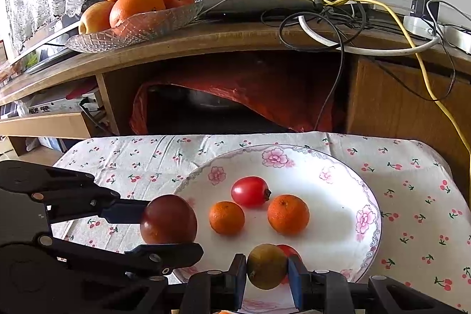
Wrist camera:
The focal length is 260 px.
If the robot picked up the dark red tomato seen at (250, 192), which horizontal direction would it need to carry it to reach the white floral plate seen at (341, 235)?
right
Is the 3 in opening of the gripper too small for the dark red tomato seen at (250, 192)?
No.
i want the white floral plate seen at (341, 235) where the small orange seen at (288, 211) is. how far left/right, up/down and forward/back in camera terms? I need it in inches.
left 1.8, up 0.8 and back 0.2
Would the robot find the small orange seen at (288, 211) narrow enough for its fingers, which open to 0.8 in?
No.
